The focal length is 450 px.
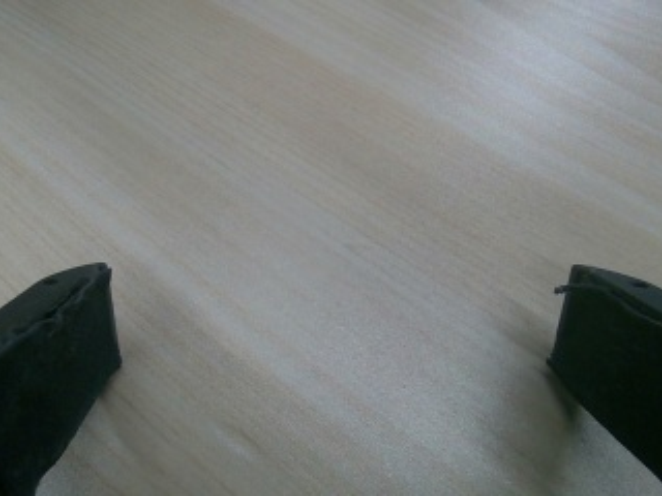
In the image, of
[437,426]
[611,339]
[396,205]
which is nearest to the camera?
[611,339]

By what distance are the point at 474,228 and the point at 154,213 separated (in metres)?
0.082

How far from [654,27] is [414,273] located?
4.98 inches

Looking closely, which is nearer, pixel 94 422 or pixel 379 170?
pixel 94 422

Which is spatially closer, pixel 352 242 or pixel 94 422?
pixel 94 422

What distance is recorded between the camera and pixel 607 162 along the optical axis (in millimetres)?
131

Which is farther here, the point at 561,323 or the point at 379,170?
the point at 379,170

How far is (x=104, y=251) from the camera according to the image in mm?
106

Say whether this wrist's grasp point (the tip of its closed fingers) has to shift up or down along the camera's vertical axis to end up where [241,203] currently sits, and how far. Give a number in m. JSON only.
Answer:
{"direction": "up", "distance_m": 0.018}

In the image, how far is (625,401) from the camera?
0.235 ft

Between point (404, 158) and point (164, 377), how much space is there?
0.273ft

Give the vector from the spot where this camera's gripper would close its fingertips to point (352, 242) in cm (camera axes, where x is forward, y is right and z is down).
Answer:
(0.1, 0.7, -0.8)

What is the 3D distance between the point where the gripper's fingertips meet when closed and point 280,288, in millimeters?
13

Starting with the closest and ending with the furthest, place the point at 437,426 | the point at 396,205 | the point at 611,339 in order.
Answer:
the point at 611,339
the point at 437,426
the point at 396,205

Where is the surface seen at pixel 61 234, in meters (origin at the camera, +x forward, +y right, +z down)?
(0.107, -0.068, -0.003)

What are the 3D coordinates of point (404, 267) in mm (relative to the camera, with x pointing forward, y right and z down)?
(111, 18, 5)

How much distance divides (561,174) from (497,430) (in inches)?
2.82

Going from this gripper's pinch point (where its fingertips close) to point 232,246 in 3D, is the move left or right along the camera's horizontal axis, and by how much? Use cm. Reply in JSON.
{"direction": "left", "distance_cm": 2.3}

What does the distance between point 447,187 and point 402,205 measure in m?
0.014

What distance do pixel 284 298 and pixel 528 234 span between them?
0.064m

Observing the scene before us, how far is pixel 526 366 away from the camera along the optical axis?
0.103m

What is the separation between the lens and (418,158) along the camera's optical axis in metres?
0.127

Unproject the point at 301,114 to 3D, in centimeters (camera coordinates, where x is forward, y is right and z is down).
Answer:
(13.0, -0.9, -3.9)

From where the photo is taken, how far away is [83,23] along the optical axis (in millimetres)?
142

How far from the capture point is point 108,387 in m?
0.092

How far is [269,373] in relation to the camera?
0.097m

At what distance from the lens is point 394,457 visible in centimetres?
9.2
